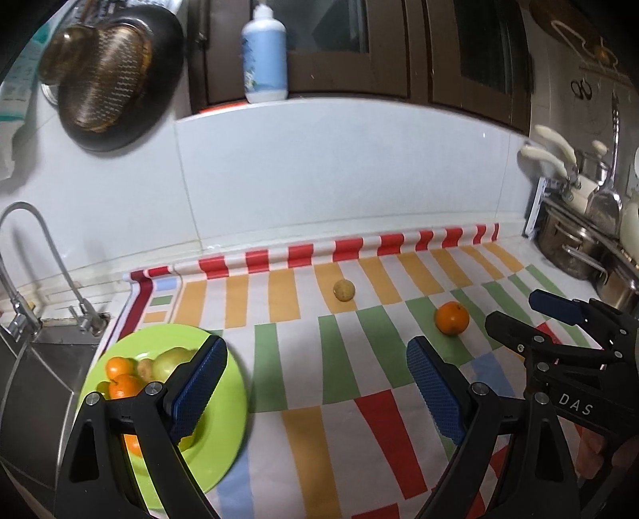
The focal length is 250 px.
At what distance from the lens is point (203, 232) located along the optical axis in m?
0.346

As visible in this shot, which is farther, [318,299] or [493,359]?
[318,299]

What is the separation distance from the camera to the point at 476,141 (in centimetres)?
32.7

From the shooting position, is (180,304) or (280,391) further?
(180,304)

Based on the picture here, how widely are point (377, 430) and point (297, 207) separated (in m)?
0.304

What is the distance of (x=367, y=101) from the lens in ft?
0.908

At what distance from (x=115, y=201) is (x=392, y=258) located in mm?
466

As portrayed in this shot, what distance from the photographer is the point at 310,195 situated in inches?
13.67

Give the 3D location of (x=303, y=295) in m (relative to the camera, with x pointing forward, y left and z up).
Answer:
(0.333, 0.018, -0.032)

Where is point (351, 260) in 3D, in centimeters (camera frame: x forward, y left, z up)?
(39.4, -5.6, 1.7)

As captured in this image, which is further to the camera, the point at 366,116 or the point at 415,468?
the point at 366,116

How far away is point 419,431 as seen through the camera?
0.172 meters

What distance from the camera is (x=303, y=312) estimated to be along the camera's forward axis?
1.005 ft

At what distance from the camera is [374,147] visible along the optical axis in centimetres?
31.9

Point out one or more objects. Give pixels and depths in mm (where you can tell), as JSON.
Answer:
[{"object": "sink", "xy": [36, 383]}, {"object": "faucet", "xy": [55, 253]}, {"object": "green plate", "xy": [224, 403], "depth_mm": 191}, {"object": "soap bottle", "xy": [264, 52]}, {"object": "pan", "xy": [116, 72]}, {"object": "small yellowish fruit", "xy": [344, 290], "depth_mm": 309}]

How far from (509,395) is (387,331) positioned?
17.0 centimetres

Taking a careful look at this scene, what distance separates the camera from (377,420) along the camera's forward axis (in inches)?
7.40

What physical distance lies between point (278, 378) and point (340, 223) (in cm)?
25.0
